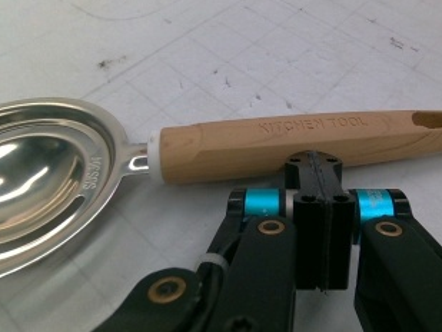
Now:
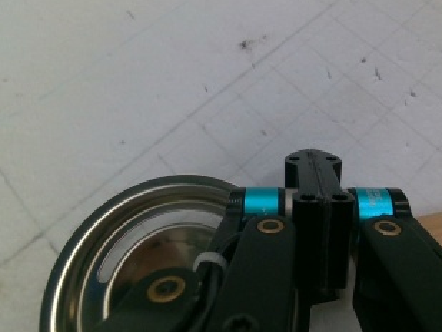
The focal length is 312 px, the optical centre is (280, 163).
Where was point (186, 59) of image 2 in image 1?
[42, 78]
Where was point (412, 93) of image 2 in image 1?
[258, 96]
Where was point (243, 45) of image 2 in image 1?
[102, 64]
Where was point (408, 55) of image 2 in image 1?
[257, 65]
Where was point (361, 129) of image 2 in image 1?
hidden
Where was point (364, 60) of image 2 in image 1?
[215, 72]
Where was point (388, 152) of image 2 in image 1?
hidden
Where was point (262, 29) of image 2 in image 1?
[123, 51]
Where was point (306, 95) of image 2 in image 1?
[156, 103]
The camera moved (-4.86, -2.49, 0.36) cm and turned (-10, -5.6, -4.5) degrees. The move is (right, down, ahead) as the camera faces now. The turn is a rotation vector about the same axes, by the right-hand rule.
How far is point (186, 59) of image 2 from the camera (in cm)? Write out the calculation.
In image 1: (42, 78)
Lens distortion: small
Corrected for the turn = (42, 78) rotated by (10, 5.6, 4.5) degrees = (82, 6)
Parallax in x = 82 - 186 = -104 px
Pixels from centre = 82 - 280 = -198 px
Depth = (focal length * move right - pixels from centre * move ahead) / parallax = (312 * (-4.86) - (-198) * 0.36) / (-104) = (-1516.32 - (-71.28)) / (-104) = -1445.04 / (-104) = 13.9 cm
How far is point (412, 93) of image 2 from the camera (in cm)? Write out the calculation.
In image 1: (258, 96)
Lens distortion: small
Corrected for the turn = (258, 96) rotated by (10, 5.6, 4.5) degrees = (296, 36)
Parallax in x = 296 - 412 = -116 px
Pixels from centre = 296 - 280 = 16 px
Depth = (focal length * move right - pixels from centre * move ahead) / parallax = (312 * (-4.86) - 16 * 0.36) / (-116) = (-1516.32 - 5.76) / (-116) = -1522.08 / (-116) = 13.1 cm
